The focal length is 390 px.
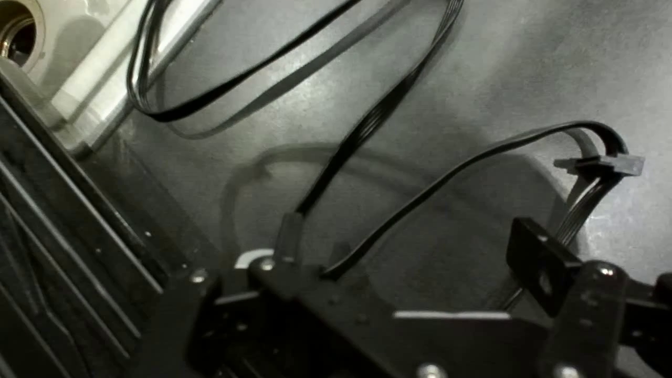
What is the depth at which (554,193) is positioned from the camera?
7.21 inches

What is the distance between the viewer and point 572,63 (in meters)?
0.18

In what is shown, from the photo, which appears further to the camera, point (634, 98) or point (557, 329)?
point (634, 98)

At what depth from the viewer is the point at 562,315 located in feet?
0.29

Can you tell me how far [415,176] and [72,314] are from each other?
0.572 ft

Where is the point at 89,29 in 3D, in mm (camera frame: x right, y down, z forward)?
(-248, -161, 387)

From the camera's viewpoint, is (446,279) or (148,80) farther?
(148,80)

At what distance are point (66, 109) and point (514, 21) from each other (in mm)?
251

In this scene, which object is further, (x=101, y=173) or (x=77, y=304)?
(x=101, y=173)

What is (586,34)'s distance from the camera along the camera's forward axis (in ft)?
0.60

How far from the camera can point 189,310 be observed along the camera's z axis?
0.308ft

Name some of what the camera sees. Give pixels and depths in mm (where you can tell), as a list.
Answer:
- cable [367, 121]
- grey connector [601, 165]: 165 mm

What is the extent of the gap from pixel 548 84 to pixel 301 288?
0.16m

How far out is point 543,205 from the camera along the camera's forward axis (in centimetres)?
18.4

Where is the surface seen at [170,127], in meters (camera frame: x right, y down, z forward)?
(-0.095, -0.035, 0.221)

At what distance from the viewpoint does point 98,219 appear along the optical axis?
18.1 cm

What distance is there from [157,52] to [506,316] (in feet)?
0.72

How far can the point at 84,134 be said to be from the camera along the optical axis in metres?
0.22
